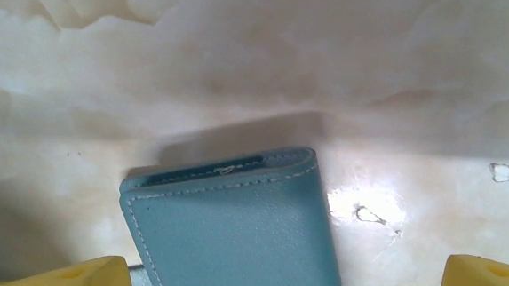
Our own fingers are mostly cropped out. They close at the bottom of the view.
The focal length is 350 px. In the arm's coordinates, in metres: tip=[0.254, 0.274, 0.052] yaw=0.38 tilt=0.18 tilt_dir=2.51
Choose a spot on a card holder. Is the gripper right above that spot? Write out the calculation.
Card holder: at (240, 261)
Where the gripper would land: (292, 227)
Offset right in the picture ≈ -0.018 m
Offset up in the picture ≈ -0.014 m
Picture right, in the arm's axes = (cos(yaw), sin(yaw)) = (cos(0.38), sin(0.38)) = (0.929, 0.371)
Picture up, in the arm's axes = (-sin(yaw), cos(yaw)) = (-0.371, 0.929)
Move = offset right * picture right + offset up * picture up = -0.018 * (0.929, 0.371) + (-0.014) * (-0.371, 0.929) = (-0.012, -0.020) m
New position = tip + move = (0.254, 0.274) + (-0.012, -0.020) = (0.242, 0.254) m
Length of the move = sqrt((-0.012)^2 + (-0.020)^2) = 0.023 m
Lined up (within 0.02 m)? 0.023 >= 0.02, so no
